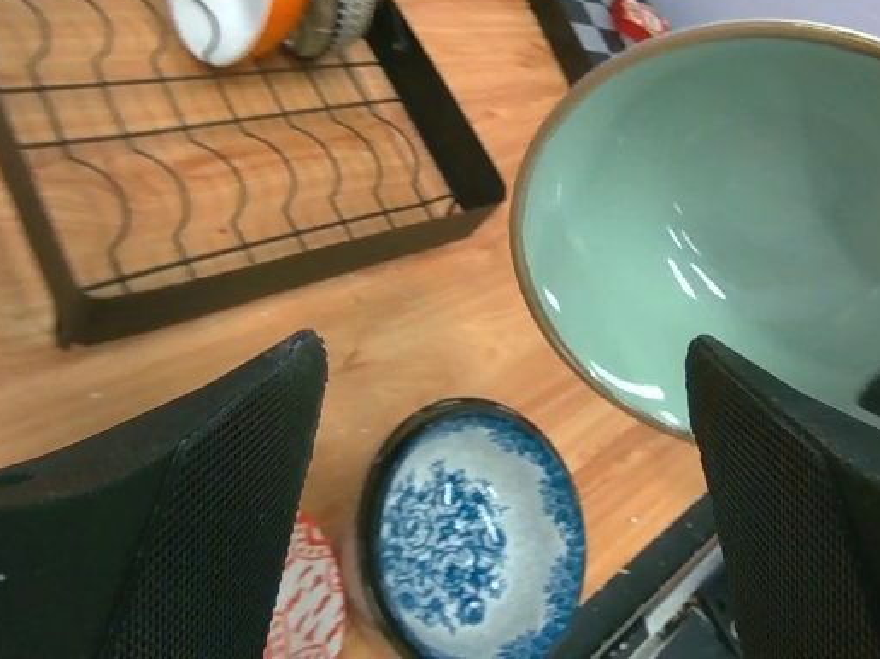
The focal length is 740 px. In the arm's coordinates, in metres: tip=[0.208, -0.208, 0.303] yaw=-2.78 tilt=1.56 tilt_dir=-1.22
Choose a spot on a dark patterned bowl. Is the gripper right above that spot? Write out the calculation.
Dark patterned bowl: at (465, 555)
Where the gripper would land: (183, 625)
Error right in the image ≈ 0.120 m
Error up in the image ≈ 0.040 m
Image right, in the arm's axes = (cos(yaw), sin(yaw)) = (cos(-2.78), sin(-2.78)) = (-0.935, -0.354)
Image up, in the arm's axes = (-sin(yaw), cos(yaw)) = (0.354, -0.935)
Move = error right × image right + error up × image up = 0.120 × (-0.935, -0.354) + 0.040 × (0.354, -0.935) = (-0.098, -0.080) m
Target = tip + move = (0.208, -0.208) + (-0.098, -0.080) = (0.110, -0.288) m
Distance to move = √((-0.098)² + (-0.080)²) = 0.127 m
Lined up (within 0.02 m)? 0.127 ≥ 0.02, so no
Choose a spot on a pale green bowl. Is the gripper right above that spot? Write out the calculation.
Pale green bowl: at (783, 193)
Where the gripper would land: (183, 625)
Error right in the image ≈ 0.053 m
Error up in the image ≈ 0.041 m
Image right, in the arm's axes = (cos(yaw), sin(yaw)) = (cos(-2.78), sin(-2.78)) = (-0.935, -0.354)
Image up, in the arm's axes = (-sin(yaw), cos(yaw)) = (0.354, -0.935)
Move = error right × image right + error up × image up = 0.053 × (-0.935, -0.354) + 0.041 × (0.354, -0.935) = (-0.035, -0.057) m
Target = tip + move = (0.208, -0.208) + (-0.035, -0.057) = (0.173, -0.265) m
Distance to move = √((-0.035)² + (-0.057)²) = 0.067 m
Lined up (within 0.02 m)? 0.067 ≥ 0.02, so no
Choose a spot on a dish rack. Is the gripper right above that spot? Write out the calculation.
Dish rack: at (224, 185)
Where the gripper would land: (183, 625)
Error right in the image ≈ -0.049 m (measured in the arm's xy plane; from this camera angle, the point appears right of the landing spot)
Error up in the image ≈ 0.255 m
Image right, in the arm's axes = (cos(yaw), sin(yaw)) = (cos(-2.78), sin(-2.78)) = (-0.935, -0.354)
Image up, in the arm's axes = (-sin(yaw), cos(yaw)) = (0.354, -0.935)
Move = error right × image right + error up × image up = -0.049 × (-0.935, -0.354) + 0.255 × (0.354, -0.935) = (0.136, -0.221) m
Target = tip + move = (0.208, -0.208) + (0.136, -0.221) = (0.344, -0.429) m
Distance to move = √(0.136² + (-0.221)²) = 0.259 m
Lined up (within 0.02 m)? 0.259 ≥ 0.02, so no
